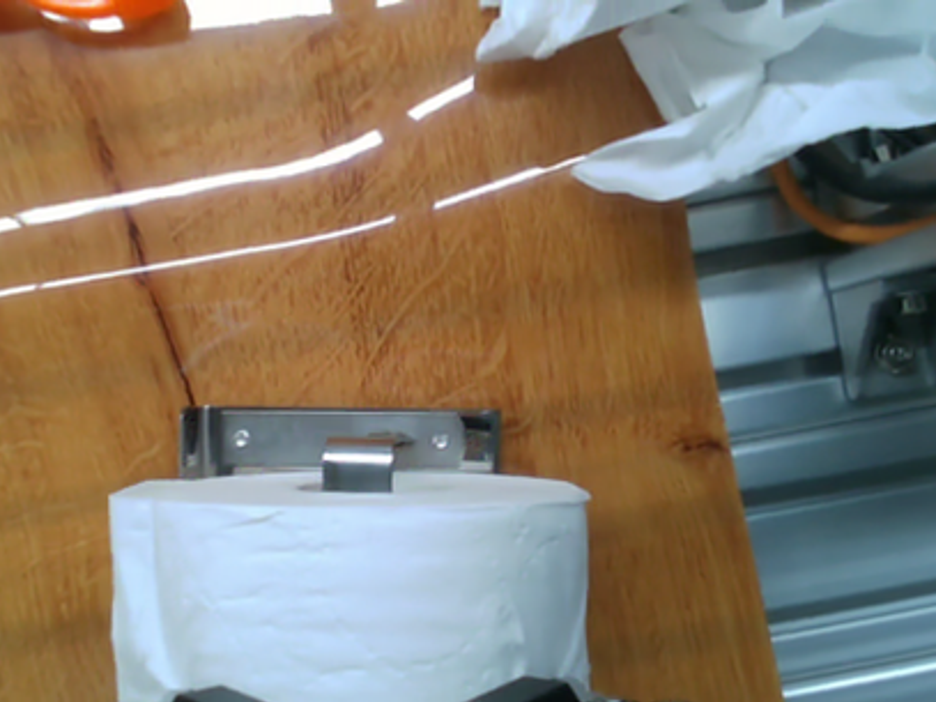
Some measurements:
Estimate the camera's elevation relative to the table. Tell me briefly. The camera is at 0.339 m.
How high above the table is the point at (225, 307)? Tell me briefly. It's 0.000 m up.
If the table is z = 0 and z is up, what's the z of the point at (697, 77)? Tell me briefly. Its height is 0.021 m.
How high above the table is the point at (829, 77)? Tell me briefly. Its height is 0.037 m.
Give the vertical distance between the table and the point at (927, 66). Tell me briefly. Its height is 0.049 m.
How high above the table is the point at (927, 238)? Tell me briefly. Its height is 0.065 m.
